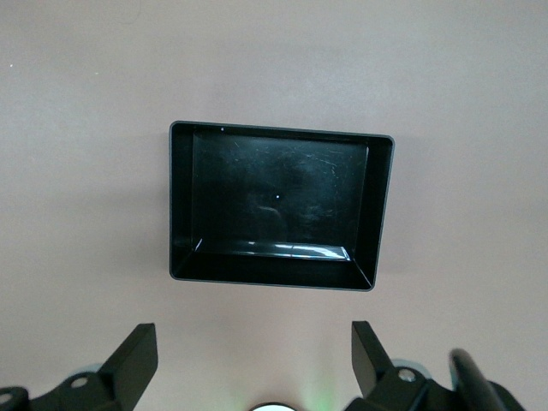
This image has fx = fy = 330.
[request] From fingertips to the shallow black plastic box located at (275, 205), what's the distance?
(A) 43 cm (B) 68 cm
[reply] A
